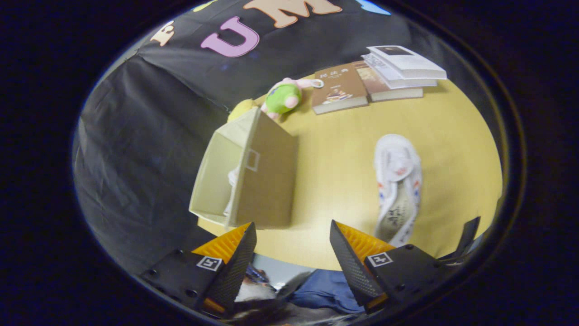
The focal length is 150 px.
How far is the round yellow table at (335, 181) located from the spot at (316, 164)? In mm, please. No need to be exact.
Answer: Just about 72 millimeters.
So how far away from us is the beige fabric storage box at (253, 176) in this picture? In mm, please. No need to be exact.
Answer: Roughly 265 millimeters.
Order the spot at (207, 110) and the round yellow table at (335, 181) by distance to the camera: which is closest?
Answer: The round yellow table at (335, 181), it seems.
